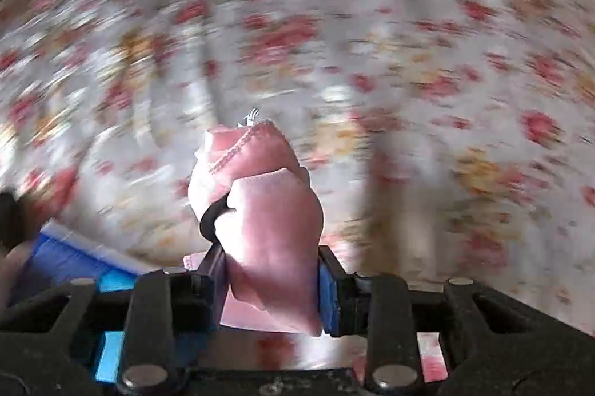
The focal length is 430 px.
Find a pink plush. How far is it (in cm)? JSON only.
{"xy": [269, 233], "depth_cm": 11.6}
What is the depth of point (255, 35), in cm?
29.8
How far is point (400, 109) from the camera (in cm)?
24.9
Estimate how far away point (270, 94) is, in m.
0.271
